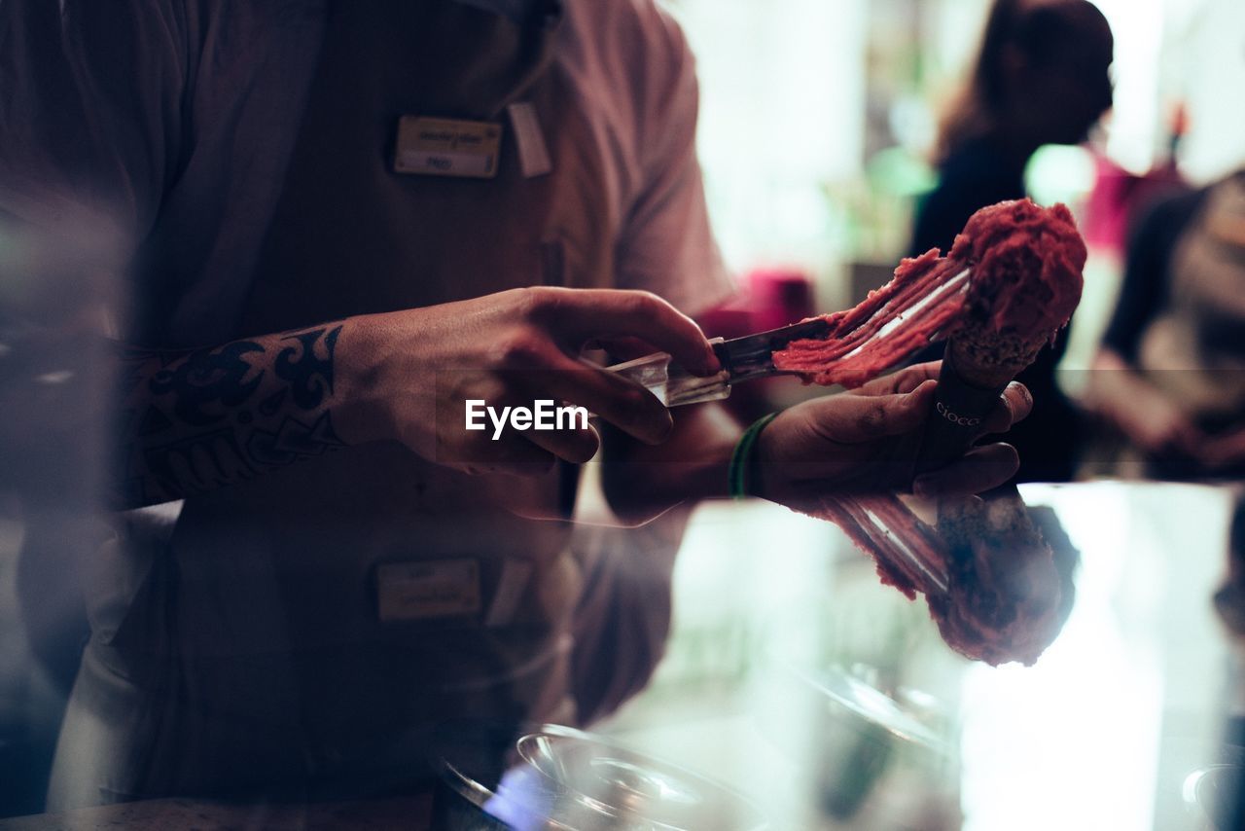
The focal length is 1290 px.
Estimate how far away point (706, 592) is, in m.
0.864
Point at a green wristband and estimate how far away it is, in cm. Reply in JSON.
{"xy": [745, 458], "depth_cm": 82.6}
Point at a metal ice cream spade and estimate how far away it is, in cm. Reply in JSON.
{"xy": [764, 349], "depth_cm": 71.6}
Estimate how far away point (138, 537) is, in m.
0.785
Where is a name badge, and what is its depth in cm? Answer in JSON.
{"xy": [447, 147], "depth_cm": 78.0}
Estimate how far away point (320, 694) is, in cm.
80.6
